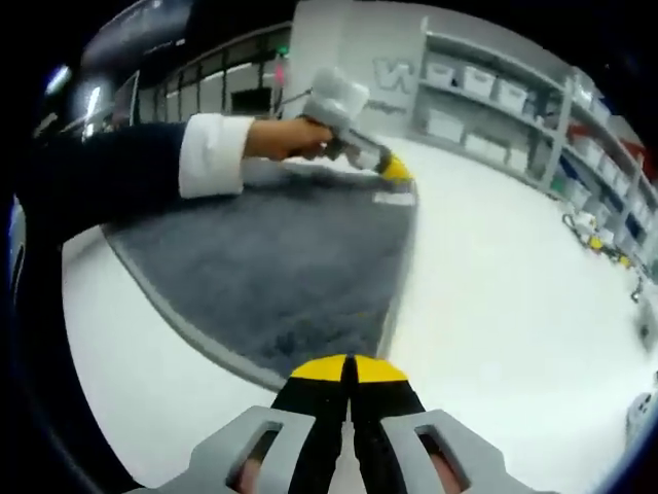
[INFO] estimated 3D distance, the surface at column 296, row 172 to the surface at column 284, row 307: 275 millimetres
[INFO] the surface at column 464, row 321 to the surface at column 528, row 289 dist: 122 millimetres
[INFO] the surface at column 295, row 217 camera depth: 222 millimetres
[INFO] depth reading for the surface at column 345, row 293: 147 millimetres
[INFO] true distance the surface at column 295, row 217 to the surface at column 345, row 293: 112 millimetres
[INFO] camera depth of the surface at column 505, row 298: 166 millimetres
